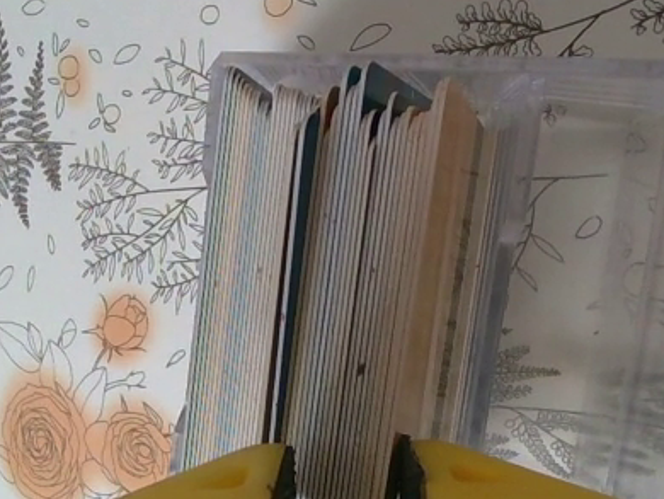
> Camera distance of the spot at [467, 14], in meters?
Maybe 0.153 m.
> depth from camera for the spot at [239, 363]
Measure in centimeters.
Its depth is about 10.5 cm.
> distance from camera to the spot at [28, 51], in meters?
0.218 m or so.
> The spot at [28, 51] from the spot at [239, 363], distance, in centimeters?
~16.5 cm
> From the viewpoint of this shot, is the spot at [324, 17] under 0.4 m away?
yes
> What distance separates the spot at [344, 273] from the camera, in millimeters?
Depth: 96 mm.
